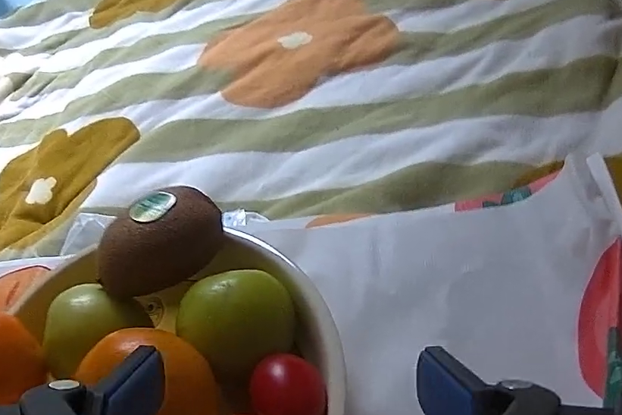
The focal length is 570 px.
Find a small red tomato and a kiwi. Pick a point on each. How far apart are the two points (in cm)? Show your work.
Small red tomato: pixel (288, 383), depth ≈ 21.2 cm
Kiwi: pixel (161, 250), depth ≈ 24.9 cm
Offset across the image ≈ 7.5 cm
Depth offset = 24.9 − 21.2 = 3.7 cm
Straight-line distance = √(offset across the image² + depth offset²) = √(7.5² + 3.7²) = 8.4 cm
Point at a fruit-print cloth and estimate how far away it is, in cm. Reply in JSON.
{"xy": [468, 288], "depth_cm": 26.4}
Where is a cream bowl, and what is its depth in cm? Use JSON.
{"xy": [326, 334], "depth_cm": 23.1}
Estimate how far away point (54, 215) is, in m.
0.712
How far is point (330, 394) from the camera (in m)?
0.214
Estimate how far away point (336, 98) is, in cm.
68.7
